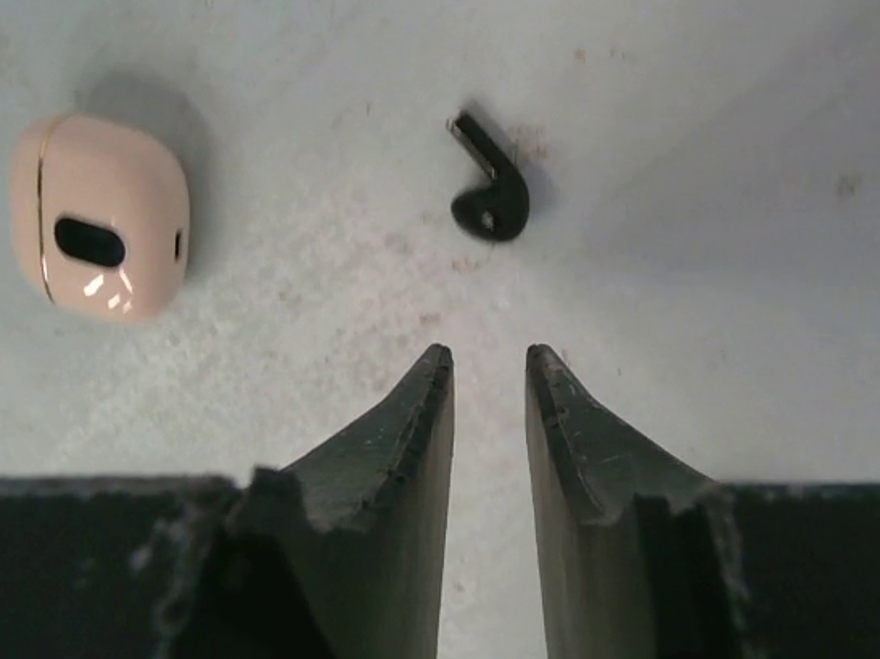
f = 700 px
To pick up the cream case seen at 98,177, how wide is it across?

about 4.4 cm

